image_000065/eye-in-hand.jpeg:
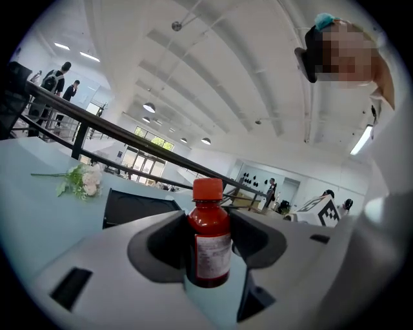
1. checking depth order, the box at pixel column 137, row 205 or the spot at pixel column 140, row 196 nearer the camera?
the box at pixel column 137, row 205
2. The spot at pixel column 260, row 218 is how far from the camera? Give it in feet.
0.2ft
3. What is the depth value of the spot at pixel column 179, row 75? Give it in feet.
8.8ft
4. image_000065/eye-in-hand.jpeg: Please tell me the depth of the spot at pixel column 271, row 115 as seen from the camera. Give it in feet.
9.4ft
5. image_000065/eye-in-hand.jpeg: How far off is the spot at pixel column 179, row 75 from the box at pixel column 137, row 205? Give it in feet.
13.7ft
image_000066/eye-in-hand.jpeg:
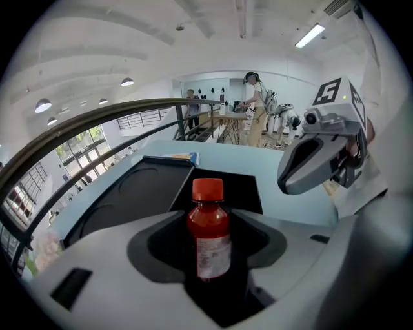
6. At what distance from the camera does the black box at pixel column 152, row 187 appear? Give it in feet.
0.5ft
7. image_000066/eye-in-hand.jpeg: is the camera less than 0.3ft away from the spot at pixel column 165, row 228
yes
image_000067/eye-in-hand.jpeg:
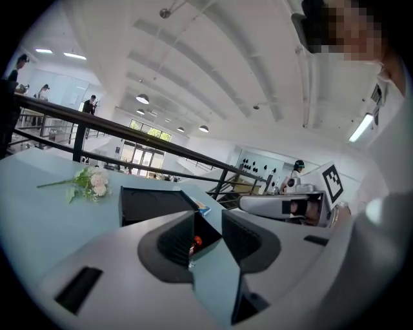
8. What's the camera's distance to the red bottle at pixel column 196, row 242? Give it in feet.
0.7ft
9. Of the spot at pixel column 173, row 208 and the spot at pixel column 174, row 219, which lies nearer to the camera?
the spot at pixel column 174, row 219
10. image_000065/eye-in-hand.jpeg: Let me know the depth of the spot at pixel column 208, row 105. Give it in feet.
12.9ft
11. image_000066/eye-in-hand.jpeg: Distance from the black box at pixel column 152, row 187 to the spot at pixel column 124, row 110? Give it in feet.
1.8ft
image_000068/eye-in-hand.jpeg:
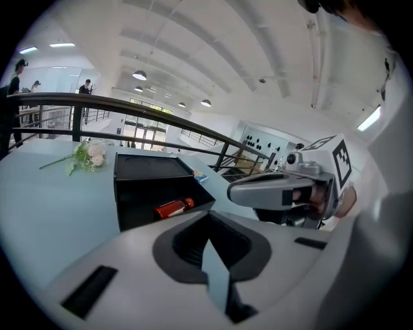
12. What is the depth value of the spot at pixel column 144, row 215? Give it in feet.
0.6ft
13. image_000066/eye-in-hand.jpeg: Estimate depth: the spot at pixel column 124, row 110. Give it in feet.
1.3ft
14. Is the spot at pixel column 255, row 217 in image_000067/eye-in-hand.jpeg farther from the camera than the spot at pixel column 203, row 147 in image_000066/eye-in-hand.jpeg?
no
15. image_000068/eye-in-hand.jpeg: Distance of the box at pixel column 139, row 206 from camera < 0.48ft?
no
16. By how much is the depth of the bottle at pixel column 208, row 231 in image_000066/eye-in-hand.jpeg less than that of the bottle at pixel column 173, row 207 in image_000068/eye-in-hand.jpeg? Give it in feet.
0.4ft
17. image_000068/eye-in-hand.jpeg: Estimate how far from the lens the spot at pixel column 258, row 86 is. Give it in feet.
10.3ft
